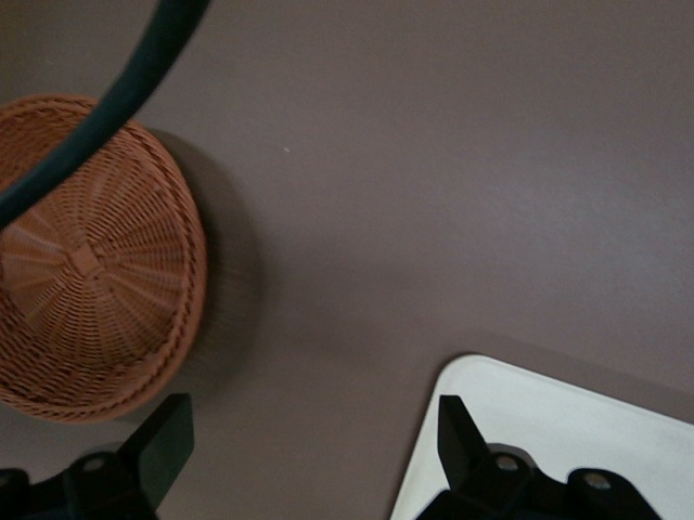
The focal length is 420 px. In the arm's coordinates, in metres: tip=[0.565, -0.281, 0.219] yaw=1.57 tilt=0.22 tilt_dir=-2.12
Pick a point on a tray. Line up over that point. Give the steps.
Tray: pixel (564, 423)
Going straight down, the gripper lands at: (380, 311)
Gap right in the picture ≈ 0.154 m
Gap up in the picture ≈ -0.091 m
Picture right, in the arm's axes = (cos(yaw), sin(yaw)) = (cos(1.57), sin(1.57)) = (0.001, 1.000)
Picture up, in the arm's axes = (-sin(yaw), cos(yaw)) = (-1.000, 0.001)
Move = gap right × picture right + gap up × picture up = 0.154 × (0.001, 1.000) + (-0.091) × (-1.000, 0.001) = (0.091, 0.154) m
New position = tip + move = (0.565, -0.281) + (0.091, 0.154) = (0.656, -0.127) m
Distance to move = √(0.091² + 0.154²) = 0.179 m
Already lined up (within 0.02 m)? 0.179 ≥ 0.02, so no
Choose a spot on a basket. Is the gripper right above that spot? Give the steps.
Basket: pixel (98, 260)
Going straight down, the gripper lands at: (380, 311)
Gap right in the picture ≈ -0.271 m
Gap up in the picture ≈ 0.048 m
Picture right, in the arm's axes = (cos(yaw), sin(yaw)) = (cos(1.57), sin(1.57)) = (0.001, 1.000)
Picture up, in the arm's axes = (-sin(yaw), cos(yaw)) = (-1.000, 0.001)
Move = gap right × picture right + gap up × picture up = -0.271 × (0.001, 1.000) + 0.048 × (-1.000, 0.001) = (-0.048, -0.271) m
New position = tip + move = (0.565, -0.281) + (-0.048, -0.271) = (0.517, -0.552) m
Distance to move = √((-0.048)² + (-0.271)²) = 0.275 m
Lined up (within 0.02 m)? 0.275 ≥ 0.02, so no
